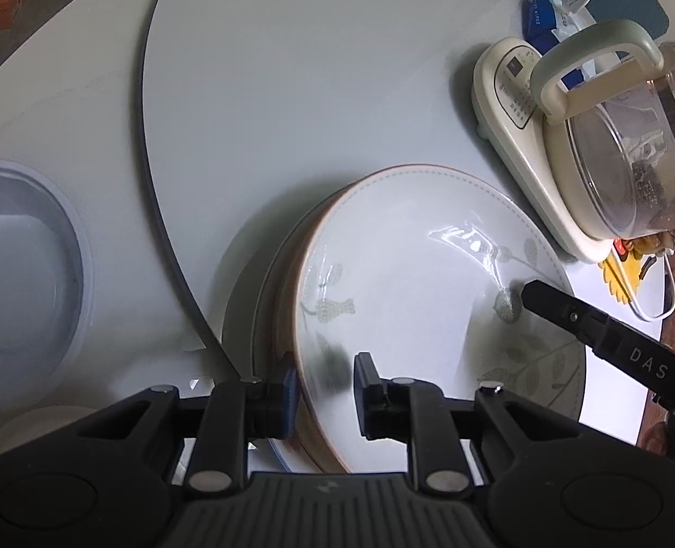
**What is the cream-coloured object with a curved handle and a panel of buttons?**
It is an electric kitchen appliance with a clear container, like an electric kettle.

**Looking at this photo, would you say the spot @ x=29, y=426 is nearer to the camera than the grey turntable @ x=331, y=64? Answer yes or no.**
Yes

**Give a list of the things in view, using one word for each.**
plate, table, turntable, gripper, kettle, cable

**Need the closer of the spot at pixel x=105, y=236 and the spot at pixel x=583, y=135 to the camera.**
spot at pixel x=105, y=236

**Work out how far the spot at pixel x=560, y=147 is from the camera's viewpoint. In cm, please. Number only.**
29.7

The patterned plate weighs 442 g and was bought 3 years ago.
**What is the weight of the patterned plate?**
442 g

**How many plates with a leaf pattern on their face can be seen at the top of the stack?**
There is one leaf-patterned plate at the top of the stack.

